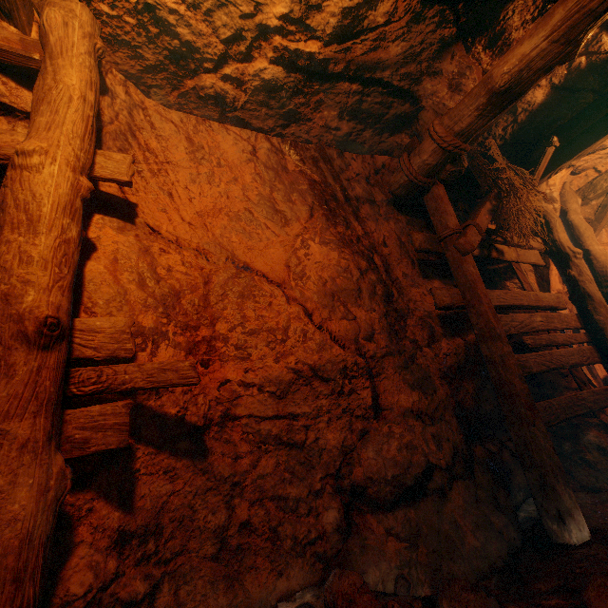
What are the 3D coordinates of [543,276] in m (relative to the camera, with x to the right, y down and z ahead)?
(3.91, -0.44, 4.96)

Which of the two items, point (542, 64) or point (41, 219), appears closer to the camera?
point (41, 219)

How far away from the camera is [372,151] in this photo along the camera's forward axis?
422 cm

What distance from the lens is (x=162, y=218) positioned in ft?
9.03

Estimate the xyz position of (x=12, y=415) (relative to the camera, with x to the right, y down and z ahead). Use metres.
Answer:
(-1.22, 0.47, 1.27)

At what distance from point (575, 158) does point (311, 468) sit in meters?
5.49

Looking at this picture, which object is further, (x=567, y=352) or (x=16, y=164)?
(x=567, y=352)

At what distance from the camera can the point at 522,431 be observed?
2.81 metres

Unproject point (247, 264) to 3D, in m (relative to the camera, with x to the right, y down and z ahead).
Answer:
(-0.55, -0.39, 2.97)

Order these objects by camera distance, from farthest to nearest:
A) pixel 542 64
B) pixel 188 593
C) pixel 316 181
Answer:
pixel 316 181 > pixel 542 64 > pixel 188 593

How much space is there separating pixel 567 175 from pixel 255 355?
21.0 ft

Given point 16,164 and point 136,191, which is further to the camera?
point 136,191

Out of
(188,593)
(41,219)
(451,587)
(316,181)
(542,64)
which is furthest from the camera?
(316,181)

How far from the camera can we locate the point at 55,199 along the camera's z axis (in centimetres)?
166

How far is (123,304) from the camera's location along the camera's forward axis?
2086 millimetres

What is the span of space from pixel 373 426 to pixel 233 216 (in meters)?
2.50

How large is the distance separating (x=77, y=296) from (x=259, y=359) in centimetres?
135

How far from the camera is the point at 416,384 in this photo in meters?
3.18

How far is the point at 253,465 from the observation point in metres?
2.34

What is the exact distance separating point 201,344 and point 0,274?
127 centimetres

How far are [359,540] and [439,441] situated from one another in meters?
1.17

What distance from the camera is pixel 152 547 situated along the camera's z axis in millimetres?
1796

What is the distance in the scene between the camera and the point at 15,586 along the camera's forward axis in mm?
1100
